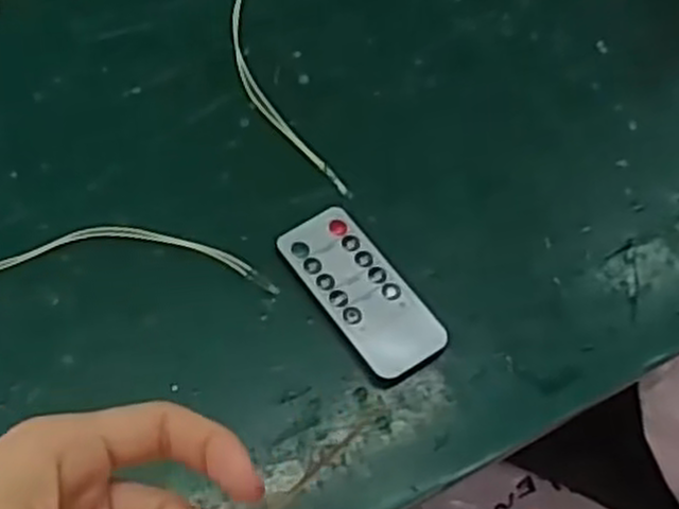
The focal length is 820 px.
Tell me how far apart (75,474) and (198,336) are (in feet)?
0.502

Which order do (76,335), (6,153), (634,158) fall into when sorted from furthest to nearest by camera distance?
(634,158) → (6,153) → (76,335)

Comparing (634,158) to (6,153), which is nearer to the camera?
(6,153)

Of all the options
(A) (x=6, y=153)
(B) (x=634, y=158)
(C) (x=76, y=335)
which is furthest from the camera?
(B) (x=634, y=158)

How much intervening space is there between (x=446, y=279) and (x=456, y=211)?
3.9 centimetres

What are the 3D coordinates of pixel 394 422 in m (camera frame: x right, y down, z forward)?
(0.021, 0.072, 0.362)

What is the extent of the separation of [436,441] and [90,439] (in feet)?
0.577

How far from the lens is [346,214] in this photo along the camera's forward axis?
15.82 inches

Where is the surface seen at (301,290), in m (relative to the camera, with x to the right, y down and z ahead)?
(-0.018, 0.016, 0.382)

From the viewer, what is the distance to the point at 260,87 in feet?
1.443

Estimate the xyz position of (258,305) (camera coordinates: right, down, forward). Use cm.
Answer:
(-3.8, 2.4, 37.9)

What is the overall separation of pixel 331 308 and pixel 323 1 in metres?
0.190

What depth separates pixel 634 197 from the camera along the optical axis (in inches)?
17.16

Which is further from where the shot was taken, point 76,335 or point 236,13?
point 236,13

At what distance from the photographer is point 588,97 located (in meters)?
0.462

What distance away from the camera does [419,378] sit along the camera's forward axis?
37.5 cm

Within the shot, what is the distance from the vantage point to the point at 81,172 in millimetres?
403

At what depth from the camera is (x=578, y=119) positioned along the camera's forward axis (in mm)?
456

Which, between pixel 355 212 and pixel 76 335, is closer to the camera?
pixel 76 335

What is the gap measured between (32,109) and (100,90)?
0.038 metres

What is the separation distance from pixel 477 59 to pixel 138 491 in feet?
1.041

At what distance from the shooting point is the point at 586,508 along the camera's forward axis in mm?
692

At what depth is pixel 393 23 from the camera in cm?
47.2
